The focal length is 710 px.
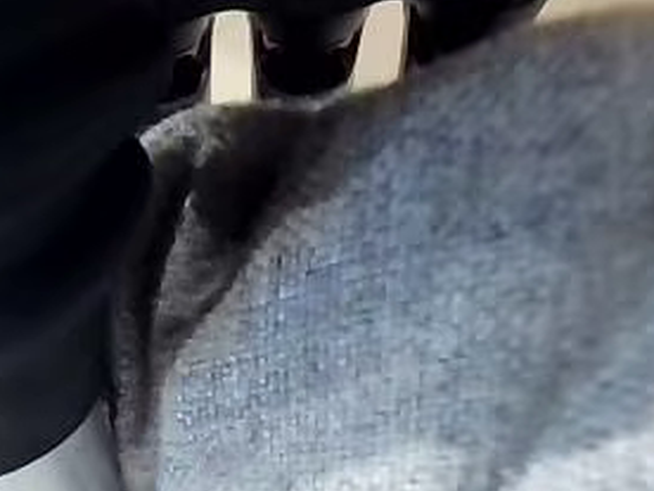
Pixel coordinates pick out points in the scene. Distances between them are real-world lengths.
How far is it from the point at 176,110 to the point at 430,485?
0.206 ft

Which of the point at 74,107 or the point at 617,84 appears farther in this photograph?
the point at 617,84

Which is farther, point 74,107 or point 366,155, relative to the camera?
point 366,155

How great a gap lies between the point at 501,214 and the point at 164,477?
0.157ft

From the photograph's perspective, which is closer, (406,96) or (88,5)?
(88,5)

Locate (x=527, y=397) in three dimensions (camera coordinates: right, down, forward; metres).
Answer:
(0.020, 0.016, 0.079)

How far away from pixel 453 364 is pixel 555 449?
1.3cm

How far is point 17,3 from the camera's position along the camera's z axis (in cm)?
4.4

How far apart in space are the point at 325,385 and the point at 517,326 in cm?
2.1

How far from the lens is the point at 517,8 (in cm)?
9.7

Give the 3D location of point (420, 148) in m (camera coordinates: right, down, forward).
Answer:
(0.010, -0.010, 0.084)

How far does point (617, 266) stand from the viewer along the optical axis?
0.080 metres

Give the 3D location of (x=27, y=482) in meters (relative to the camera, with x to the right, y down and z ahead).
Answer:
(-0.034, 0.027, 0.075)

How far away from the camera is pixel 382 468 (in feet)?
0.256

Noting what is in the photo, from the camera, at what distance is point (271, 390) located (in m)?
0.078

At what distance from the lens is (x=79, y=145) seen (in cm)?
5.4

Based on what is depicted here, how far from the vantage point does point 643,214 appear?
0.080 meters

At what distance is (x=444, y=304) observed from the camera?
8.2 cm

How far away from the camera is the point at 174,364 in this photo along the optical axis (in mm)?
79

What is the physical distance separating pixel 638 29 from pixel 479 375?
3.6 cm

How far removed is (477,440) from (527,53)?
0.133ft
